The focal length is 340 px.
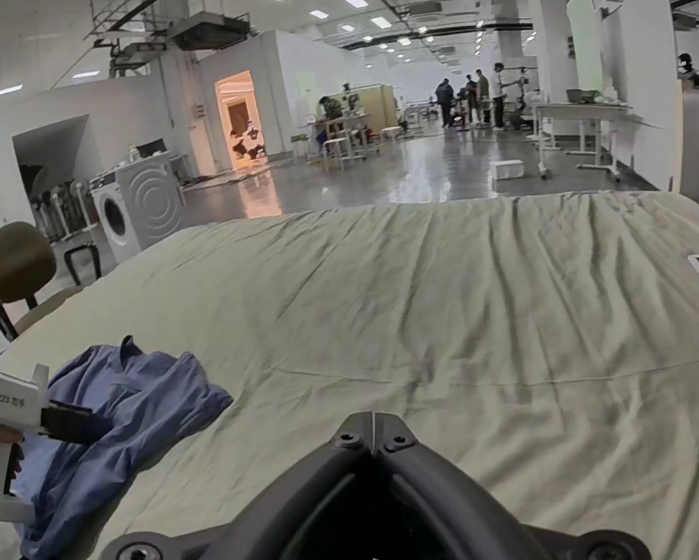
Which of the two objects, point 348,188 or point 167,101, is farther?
point 167,101

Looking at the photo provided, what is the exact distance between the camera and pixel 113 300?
0.818 metres

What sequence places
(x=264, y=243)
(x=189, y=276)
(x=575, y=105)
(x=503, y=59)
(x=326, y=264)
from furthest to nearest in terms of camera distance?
1. (x=503, y=59)
2. (x=575, y=105)
3. (x=264, y=243)
4. (x=189, y=276)
5. (x=326, y=264)

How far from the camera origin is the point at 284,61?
6.221 meters

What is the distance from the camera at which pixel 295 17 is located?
249.12 inches

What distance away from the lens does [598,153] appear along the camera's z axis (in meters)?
2.991

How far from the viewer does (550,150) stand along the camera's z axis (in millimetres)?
3990

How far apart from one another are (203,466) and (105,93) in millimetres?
8313

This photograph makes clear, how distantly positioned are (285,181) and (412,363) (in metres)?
5.104

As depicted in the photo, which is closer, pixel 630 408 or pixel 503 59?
pixel 630 408

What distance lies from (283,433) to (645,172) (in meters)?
3.442

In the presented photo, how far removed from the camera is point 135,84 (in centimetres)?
600.6

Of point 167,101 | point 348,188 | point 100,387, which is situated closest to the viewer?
point 100,387

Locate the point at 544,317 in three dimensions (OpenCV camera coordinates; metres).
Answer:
(0.280, 0.057, 0.439)

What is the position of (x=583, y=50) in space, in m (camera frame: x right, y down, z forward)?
(2.722, -2.725, 2.778)

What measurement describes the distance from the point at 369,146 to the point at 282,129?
82.64 inches

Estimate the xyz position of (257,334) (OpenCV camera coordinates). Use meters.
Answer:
(-0.152, 0.090, 0.547)

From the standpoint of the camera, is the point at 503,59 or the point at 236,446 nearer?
the point at 236,446

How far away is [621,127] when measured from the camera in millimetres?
2602

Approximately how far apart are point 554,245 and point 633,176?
10.060 feet

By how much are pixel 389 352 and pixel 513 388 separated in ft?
0.557

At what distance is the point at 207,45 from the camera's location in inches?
232.22

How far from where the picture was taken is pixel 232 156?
7315 millimetres
